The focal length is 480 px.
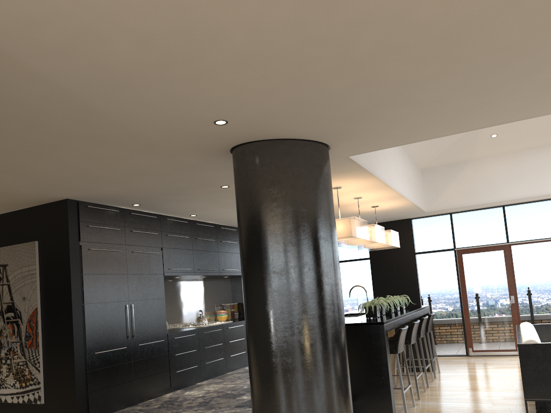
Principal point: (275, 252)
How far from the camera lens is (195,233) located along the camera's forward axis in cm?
750

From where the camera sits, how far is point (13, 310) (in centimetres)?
568

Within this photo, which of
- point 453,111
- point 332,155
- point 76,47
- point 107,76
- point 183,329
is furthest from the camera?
point 183,329

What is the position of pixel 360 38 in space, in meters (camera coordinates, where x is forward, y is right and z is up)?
(2.46, 0.44, 1.10)

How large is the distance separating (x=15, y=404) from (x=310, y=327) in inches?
158

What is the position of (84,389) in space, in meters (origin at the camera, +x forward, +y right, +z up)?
(5.31, -2.14, -1.53)

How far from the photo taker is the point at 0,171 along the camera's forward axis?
4.19m

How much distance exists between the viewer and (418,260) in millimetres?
9437

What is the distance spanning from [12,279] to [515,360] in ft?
25.6

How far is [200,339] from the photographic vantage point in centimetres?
732

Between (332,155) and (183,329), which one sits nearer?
(332,155)

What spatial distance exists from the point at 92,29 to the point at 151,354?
15.9 feet

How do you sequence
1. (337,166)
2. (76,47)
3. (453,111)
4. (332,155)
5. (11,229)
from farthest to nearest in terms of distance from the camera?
(11,229) > (337,166) > (332,155) > (453,111) > (76,47)

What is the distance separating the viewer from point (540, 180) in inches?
315

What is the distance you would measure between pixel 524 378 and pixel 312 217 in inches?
112

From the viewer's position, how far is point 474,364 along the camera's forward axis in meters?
7.99

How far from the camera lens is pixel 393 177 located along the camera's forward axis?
6.50 meters

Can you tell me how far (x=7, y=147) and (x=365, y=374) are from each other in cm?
400

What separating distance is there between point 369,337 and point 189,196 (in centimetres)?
272

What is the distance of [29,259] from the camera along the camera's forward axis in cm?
559

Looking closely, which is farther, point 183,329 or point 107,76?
point 183,329

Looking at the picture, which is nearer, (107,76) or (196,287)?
(107,76)

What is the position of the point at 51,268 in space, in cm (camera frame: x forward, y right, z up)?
(547, -258, -19)
